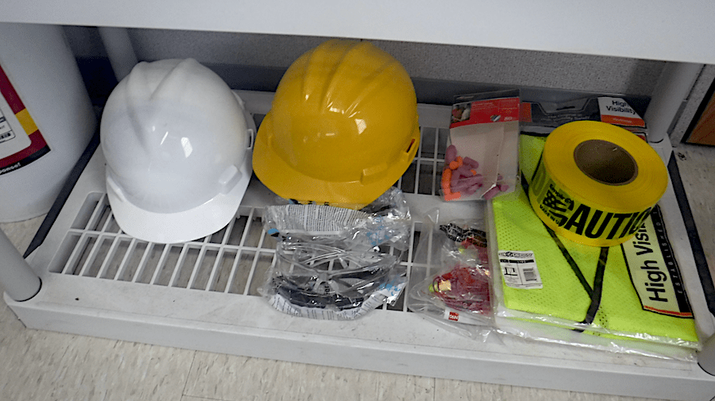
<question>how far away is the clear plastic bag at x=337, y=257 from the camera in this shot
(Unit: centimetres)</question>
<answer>about 95.8 cm</answer>
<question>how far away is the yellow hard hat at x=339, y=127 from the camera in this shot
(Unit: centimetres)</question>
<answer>about 90.4 cm</answer>
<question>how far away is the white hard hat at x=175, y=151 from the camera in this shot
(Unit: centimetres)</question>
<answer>about 92.1 cm</answer>
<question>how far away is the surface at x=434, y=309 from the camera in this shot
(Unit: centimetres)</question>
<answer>about 90.5 cm</answer>
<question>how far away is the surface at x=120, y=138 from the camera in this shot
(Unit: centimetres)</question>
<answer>about 92.6 cm</answer>
